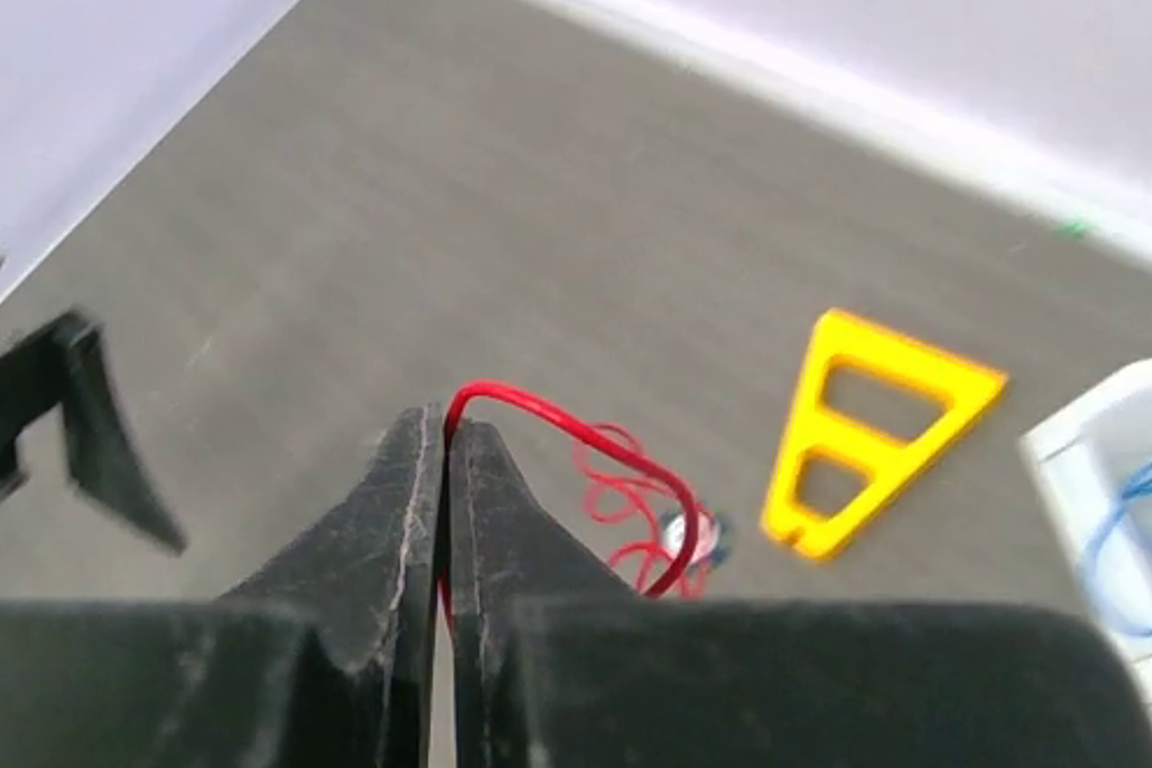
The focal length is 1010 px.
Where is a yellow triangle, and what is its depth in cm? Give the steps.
Position in the image: (855, 345)
Edge pixels: (833, 554), (915, 341)
Size in pixels = √((915 − 833)² + (554 − 341)²) = 228 px
True size ≈ 11.9 cm
Depth = focal length × true size ÷ size in pixels = 1010 × 11.9 ÷ 228 = 52.7 cm
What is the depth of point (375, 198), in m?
0.76
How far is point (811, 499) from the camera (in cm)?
51.4
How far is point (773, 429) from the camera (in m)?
0.54
